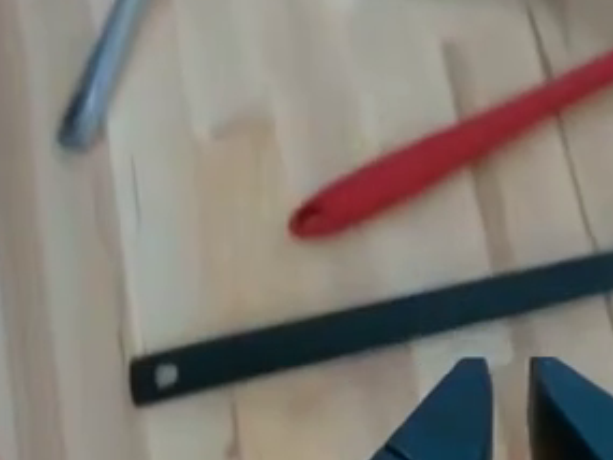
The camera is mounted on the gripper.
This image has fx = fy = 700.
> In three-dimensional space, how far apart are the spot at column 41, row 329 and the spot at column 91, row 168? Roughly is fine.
~8cm.
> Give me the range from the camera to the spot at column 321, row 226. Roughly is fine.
~32cm.
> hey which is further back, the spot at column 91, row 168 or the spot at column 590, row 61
The spot at column 91, row 168.
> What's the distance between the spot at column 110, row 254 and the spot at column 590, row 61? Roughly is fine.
~25cm.
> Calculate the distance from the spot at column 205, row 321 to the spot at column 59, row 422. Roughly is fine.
~9cm.
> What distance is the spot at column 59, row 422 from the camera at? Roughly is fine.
~36cm.
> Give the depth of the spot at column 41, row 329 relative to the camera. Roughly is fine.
~38cm.
